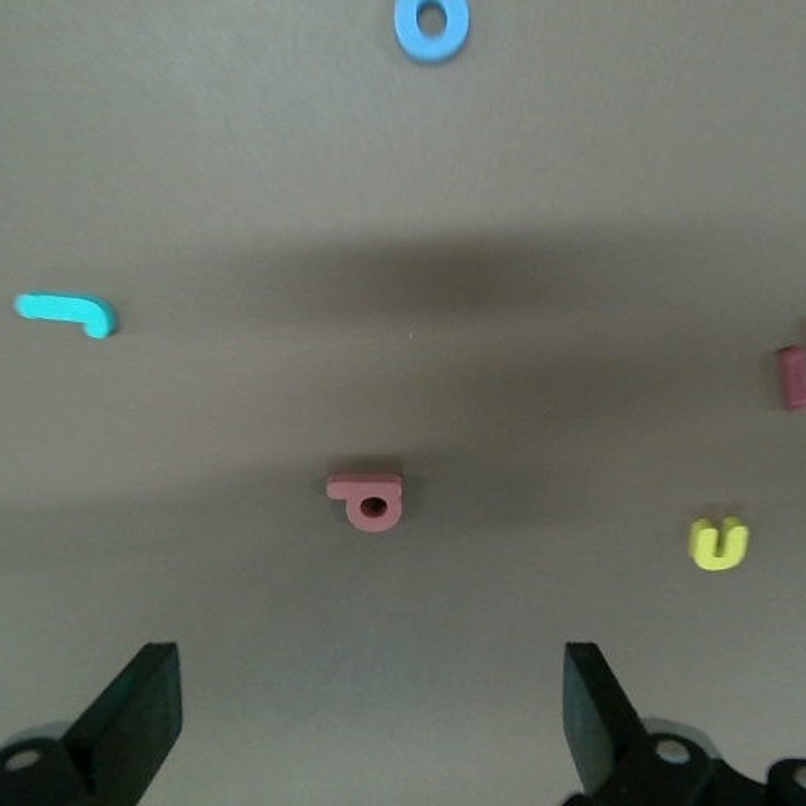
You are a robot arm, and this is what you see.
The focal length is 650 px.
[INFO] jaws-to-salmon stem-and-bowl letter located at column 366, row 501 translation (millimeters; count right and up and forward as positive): -11, +11, +124
